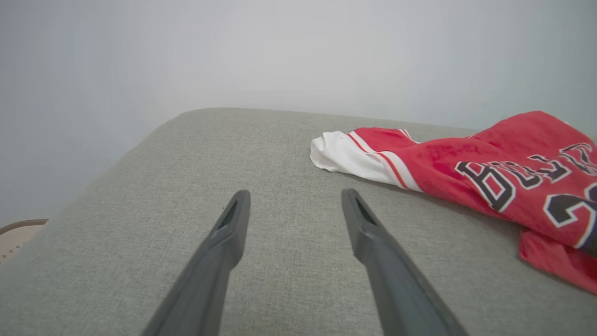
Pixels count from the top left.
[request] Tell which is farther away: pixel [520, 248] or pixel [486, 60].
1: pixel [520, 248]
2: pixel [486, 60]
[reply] 2
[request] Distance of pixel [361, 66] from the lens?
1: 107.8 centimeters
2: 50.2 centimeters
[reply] 2
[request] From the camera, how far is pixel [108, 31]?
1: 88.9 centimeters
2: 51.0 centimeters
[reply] 2
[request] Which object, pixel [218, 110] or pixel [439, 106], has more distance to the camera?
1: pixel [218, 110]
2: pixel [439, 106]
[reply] 2
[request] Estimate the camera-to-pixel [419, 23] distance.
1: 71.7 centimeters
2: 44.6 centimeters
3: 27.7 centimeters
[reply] 2
